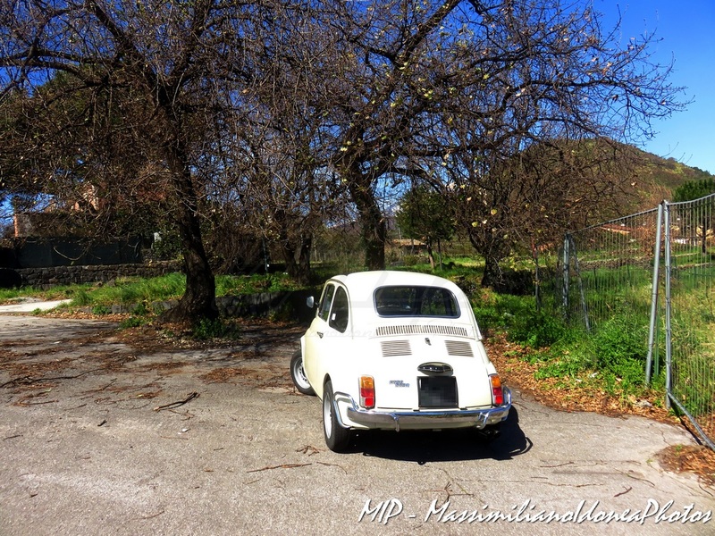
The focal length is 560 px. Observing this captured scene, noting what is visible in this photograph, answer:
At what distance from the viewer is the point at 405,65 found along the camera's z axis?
8.51 meters

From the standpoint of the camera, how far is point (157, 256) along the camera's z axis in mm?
25016

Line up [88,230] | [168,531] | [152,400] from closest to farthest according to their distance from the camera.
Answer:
[168,531], [152,400], [88,230]

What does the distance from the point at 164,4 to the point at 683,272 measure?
26.7ft

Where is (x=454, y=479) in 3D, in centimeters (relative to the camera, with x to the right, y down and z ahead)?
(82, 179, 479)

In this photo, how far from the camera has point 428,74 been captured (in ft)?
29.3

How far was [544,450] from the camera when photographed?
18.0 feet

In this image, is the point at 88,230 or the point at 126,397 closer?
the point at 126,397

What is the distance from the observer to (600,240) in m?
8.45

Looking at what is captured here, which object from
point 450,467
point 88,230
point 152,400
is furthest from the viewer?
point 88,230

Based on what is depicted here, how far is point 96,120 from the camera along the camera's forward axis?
959 centimetres

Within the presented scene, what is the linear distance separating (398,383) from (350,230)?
6.51 m

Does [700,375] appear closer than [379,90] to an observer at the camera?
Yes

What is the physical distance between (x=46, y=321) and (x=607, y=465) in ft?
48.5

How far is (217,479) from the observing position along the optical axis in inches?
185

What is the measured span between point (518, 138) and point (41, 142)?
25.6 ft

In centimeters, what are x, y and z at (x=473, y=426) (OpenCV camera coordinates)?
(104, 142, 505)

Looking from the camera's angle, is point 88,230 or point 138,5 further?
point 88,230

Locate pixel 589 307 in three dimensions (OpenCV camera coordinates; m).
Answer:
(3.62, 0.62, 8.80)

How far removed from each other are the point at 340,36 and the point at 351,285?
4911 millimetres

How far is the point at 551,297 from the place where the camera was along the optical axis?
10867 mm

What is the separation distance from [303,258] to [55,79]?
9.99 m

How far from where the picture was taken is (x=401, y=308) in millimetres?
6129
